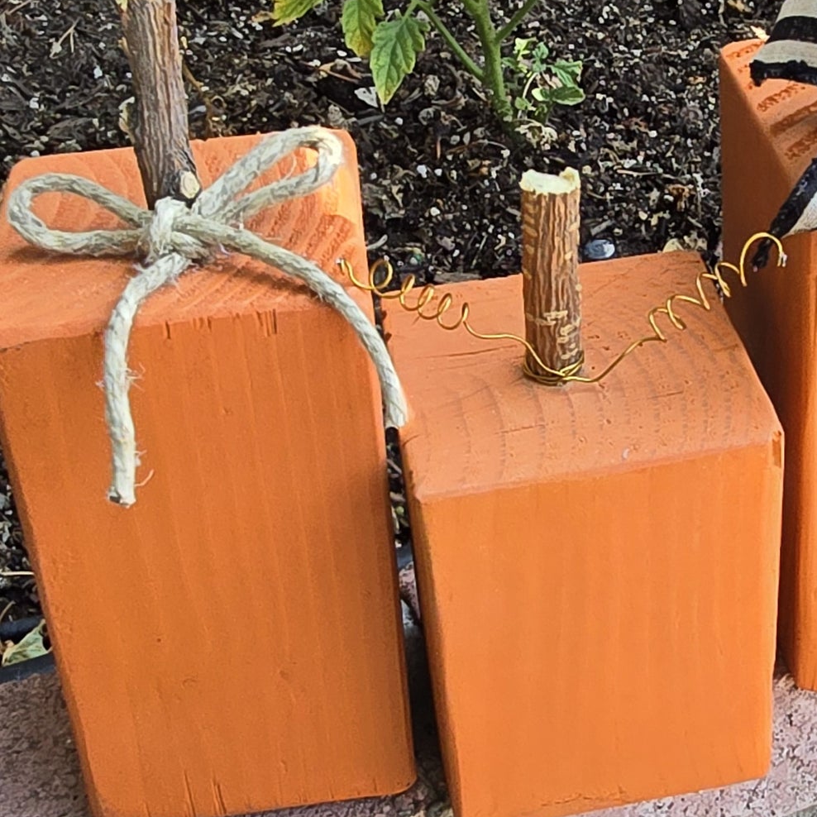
**The pink painted brick at (815,760) — depth?**
25.7 inches

**The pink painted brick at (815,760) from the gold wire curl at (655,330), distance?**
6.3 inches

**Report the depth value at the gold wire curl.**
21.8 inches

